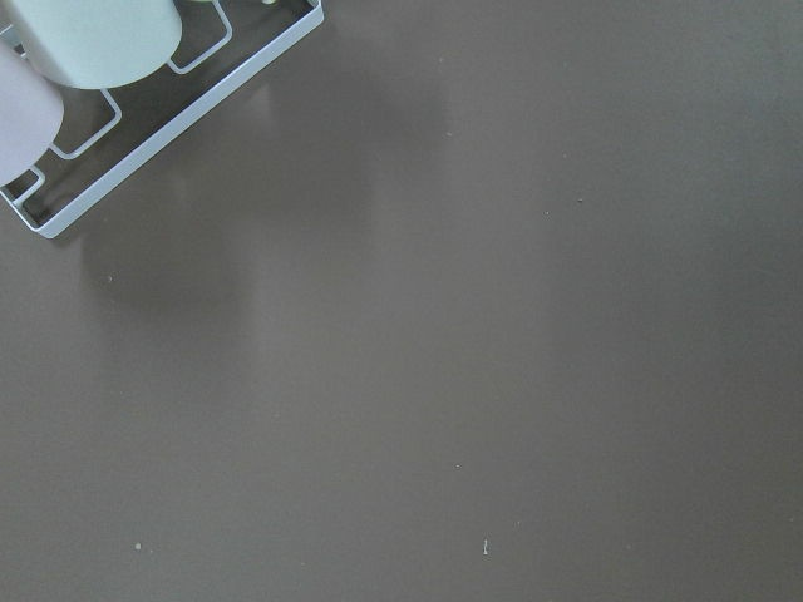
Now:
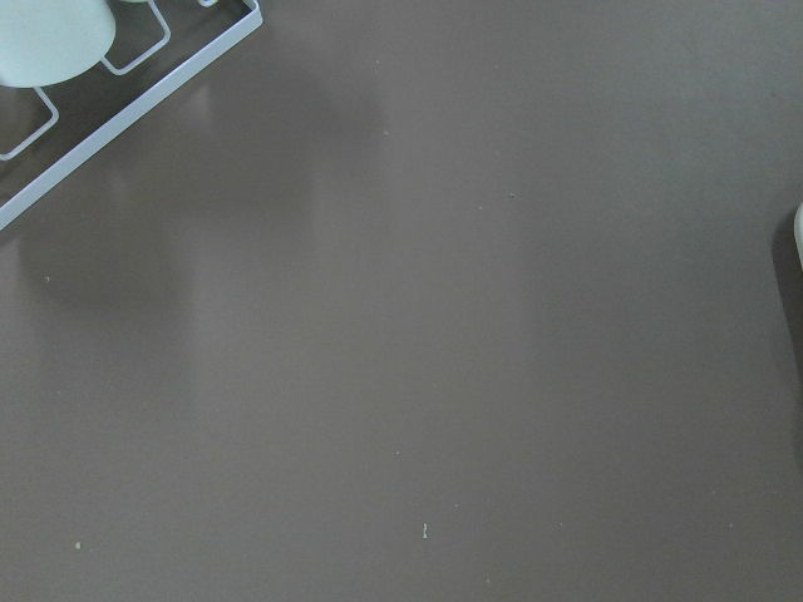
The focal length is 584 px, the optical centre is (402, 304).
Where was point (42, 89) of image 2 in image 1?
[108, 90]
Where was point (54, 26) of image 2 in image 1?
[124, 28]
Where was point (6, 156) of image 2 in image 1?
[69, 155]
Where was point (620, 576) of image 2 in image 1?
out of view
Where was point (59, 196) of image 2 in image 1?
[121, 196]
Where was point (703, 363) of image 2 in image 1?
[781, 381]
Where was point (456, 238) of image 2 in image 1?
[520, 245]
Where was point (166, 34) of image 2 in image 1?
[228, 32]
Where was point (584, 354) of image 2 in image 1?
[653, 369]
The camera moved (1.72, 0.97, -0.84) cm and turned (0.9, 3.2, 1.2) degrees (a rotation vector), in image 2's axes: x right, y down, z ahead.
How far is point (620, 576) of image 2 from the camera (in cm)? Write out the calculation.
Match in image 1: out of view, so can't triangulate
Depth by eye ≈ 31.9 cm
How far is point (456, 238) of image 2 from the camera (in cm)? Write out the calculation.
Match in image 1: (520, 245)
Lens distortion: small
With the camera's turn undone = (520, 245) rotated by (-0.9, -3.2, -1.2) degrees = (485, 253)
Shift in x = 485 − 456 = 29 px
Pixels from centre = 485 − 402 = 83 px
Depth = (focal length × move right − pixels from centre × move ahead) / shift = (584 × 1.72 − 83 × (-0.84)) / 29 = (1004.48 − (-69.72)) / 29 = 1074.2 / 29 = 37.0 cm
